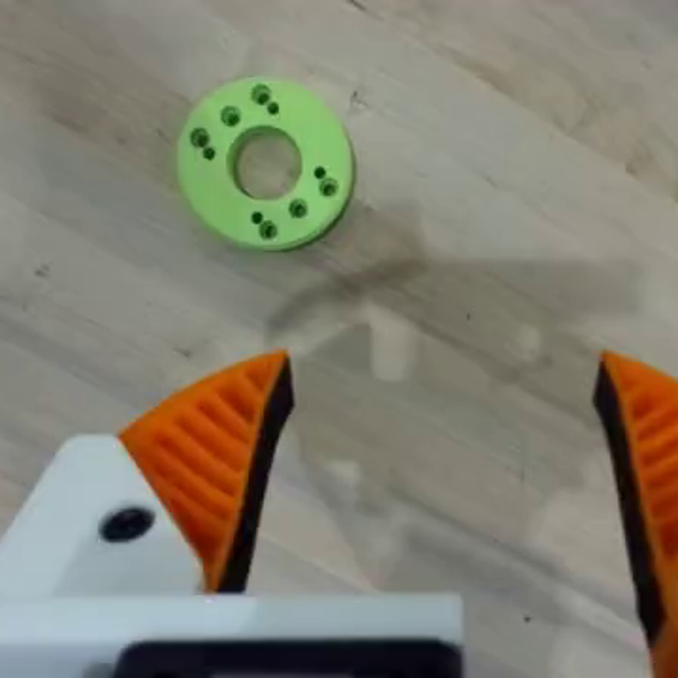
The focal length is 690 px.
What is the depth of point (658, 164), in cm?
38.7
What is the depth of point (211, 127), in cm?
34.7
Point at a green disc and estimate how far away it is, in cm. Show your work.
Location: (257, 104)
Opposite edges: (177, 164), (353, 164)
Apparent span = 353 - 177 = 176 px
Actual span ≈ 8.8 cm
Distance from the camera = focal length · actual span / apparent span = 690 · 8.8 / 176 = 34.5 cm
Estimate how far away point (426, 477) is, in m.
0.391
